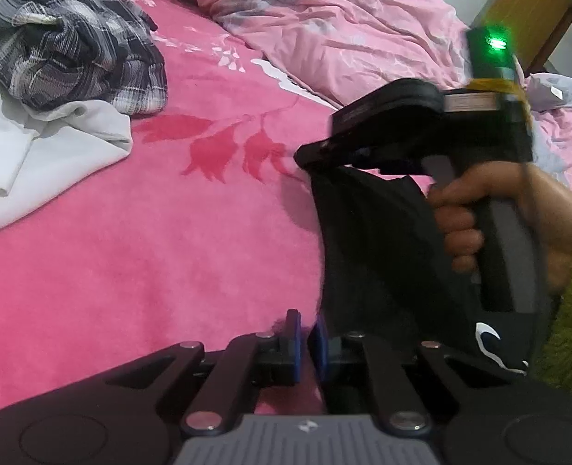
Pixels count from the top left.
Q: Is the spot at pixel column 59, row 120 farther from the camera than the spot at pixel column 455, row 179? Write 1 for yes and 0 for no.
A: 0
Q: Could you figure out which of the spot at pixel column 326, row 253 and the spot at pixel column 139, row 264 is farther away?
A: the spot at pixel column 326, row 253
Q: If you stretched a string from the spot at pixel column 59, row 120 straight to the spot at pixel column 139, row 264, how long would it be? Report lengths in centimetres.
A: 11.0 cm
